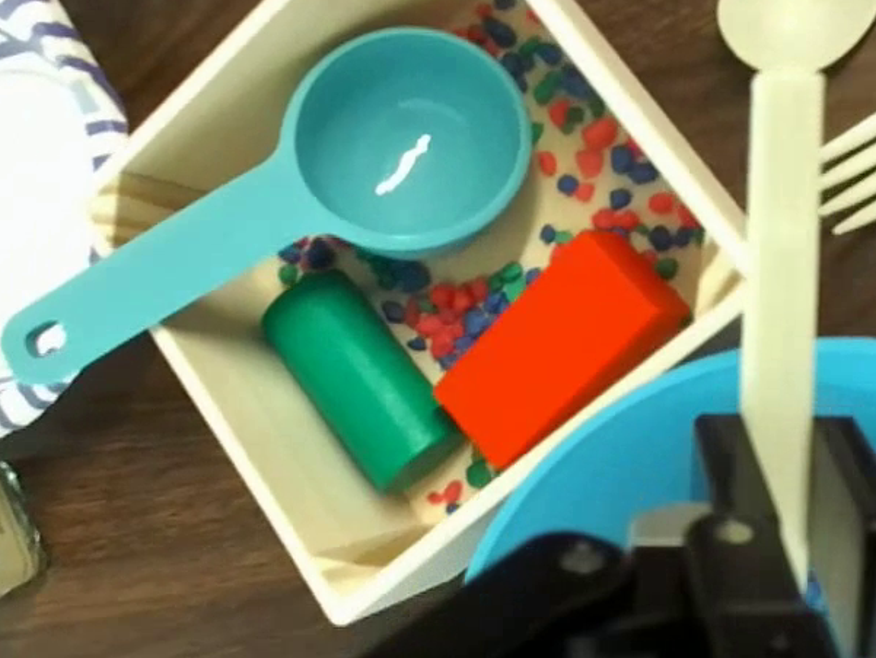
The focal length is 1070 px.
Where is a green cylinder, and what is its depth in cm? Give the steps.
Position in the image: (357, 380)
Opposite edges: (290, 283), (429, 472)
Span in pixels = sqrt((429 - 290)^2 + (472 - 283)^2) = 235 px
Physical span: about 6.4 cm
Depth = focal length * physical span / span in pixels = 1070 * 6.4 / 235 = 29.1 cm
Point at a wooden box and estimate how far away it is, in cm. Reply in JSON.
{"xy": [595, 60], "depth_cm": 23.3}
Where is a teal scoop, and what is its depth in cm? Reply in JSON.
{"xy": [413, 139], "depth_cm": 28.2}
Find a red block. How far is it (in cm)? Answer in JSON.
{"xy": [566, 343], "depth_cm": 26.2}
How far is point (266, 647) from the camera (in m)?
0.332
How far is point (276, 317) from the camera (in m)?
0.295
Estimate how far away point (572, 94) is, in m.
0.295
